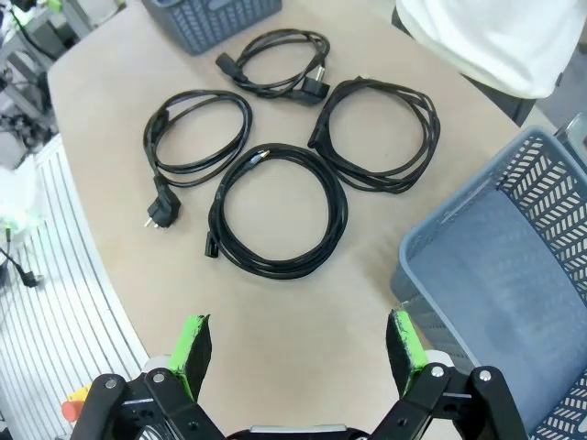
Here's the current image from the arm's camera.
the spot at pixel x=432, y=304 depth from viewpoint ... 23.0 cm.
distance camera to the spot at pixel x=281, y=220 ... 39.9 cm.
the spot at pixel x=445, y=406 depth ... 8.6 cm.
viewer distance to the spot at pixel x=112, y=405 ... 7.4 cm.
